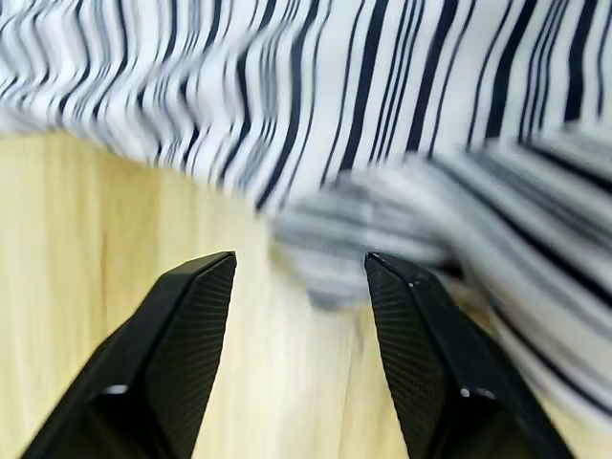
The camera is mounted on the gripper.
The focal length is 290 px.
nearer to lens (the surface at (192, 163) / the surface at (438, 66)): The surface at (438, 66).
camera proximity the surface at (81, 37) vs the surface at (393, 77): The surface at (393, 77).
camera-to-surface at (447, 76) distance: 9 centimeters.
the surface at (334, 157) distance to camera: 10 centimeters.
depth reading for the surface at (406, 443): 7 centimeters.
